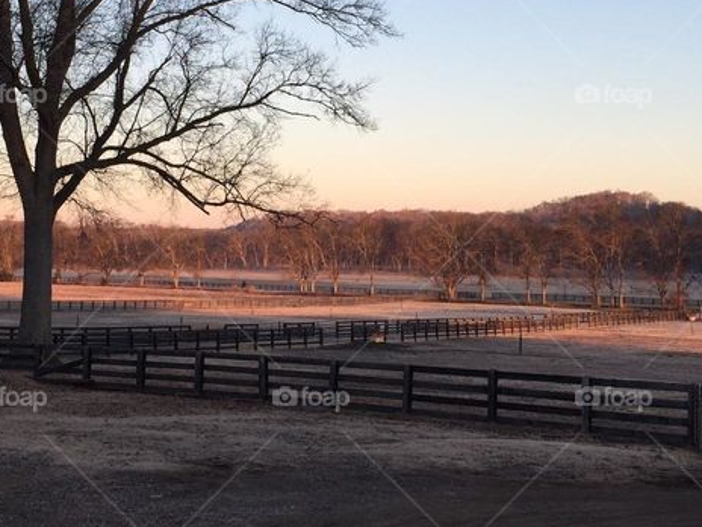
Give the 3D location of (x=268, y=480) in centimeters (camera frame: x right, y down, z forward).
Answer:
(-113, 292, 1516)

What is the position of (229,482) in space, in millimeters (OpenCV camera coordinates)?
(-1645, 2919, 14989)

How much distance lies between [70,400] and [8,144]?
7.21m

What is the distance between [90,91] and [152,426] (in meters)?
10.2

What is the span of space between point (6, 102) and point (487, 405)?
13.9m

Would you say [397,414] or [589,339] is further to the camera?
[589,339]

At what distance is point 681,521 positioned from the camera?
1301 centimetres

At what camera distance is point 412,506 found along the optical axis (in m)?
13.6

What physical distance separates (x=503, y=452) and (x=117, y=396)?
10.2 m

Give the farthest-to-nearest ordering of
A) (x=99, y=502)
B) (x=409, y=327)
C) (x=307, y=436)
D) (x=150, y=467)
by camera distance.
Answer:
(x=409, y=327) > (x=307, y=436) > (x=150, y=467) > (x=99, y=502)

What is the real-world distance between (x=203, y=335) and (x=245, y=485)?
2685 centimetres

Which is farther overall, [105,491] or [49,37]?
[49,37]

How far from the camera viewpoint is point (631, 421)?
20.4 metres

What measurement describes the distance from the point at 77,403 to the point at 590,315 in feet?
200

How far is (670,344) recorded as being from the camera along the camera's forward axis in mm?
56647

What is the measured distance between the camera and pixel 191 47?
27.1 metres

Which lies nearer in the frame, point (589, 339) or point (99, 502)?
point (99, 502)

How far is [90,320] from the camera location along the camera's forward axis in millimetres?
68572

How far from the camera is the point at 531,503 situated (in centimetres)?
1387

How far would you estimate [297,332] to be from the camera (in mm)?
47635

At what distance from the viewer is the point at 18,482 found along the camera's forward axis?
14.6 metres

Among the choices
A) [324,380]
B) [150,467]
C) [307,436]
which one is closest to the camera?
[150,467]

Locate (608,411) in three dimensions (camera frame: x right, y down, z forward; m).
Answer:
(4.47, 2.55, 19.84)
